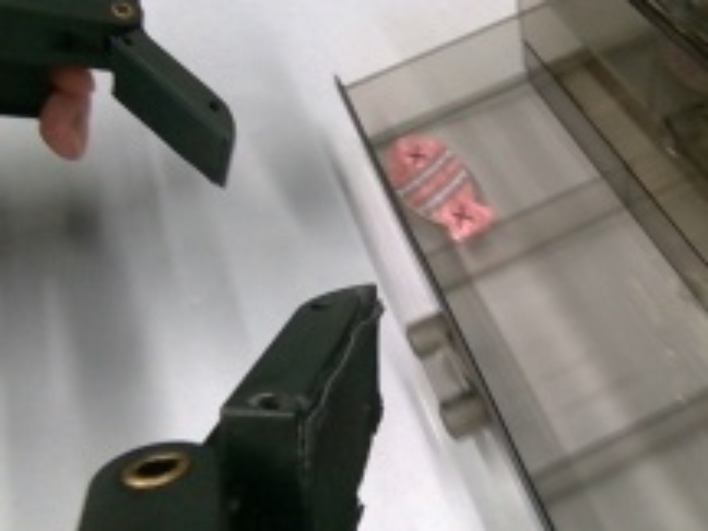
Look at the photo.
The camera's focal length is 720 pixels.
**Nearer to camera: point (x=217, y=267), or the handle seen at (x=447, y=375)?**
handle seen at (x=447, y=375)

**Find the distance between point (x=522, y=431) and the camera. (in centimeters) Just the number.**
17.8

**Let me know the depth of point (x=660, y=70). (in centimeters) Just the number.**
17.1

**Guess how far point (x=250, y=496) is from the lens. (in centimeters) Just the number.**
6.9

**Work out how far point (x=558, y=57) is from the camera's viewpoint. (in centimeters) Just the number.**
24.9

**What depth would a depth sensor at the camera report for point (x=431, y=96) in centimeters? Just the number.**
25.4

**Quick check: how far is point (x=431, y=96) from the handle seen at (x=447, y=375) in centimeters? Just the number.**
11.7

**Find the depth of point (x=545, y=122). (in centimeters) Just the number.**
24.5

